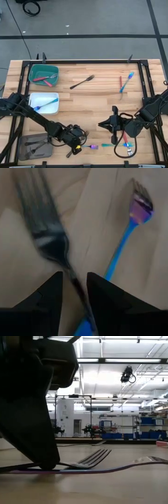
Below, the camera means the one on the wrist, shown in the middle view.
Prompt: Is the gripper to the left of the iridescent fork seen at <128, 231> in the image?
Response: Yes.

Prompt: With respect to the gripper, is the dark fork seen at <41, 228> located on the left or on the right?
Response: Left.

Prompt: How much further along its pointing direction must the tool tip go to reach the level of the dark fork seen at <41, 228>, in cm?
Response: 0.9 cm.

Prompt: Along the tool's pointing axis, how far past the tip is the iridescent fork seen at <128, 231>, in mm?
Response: 41 mm.

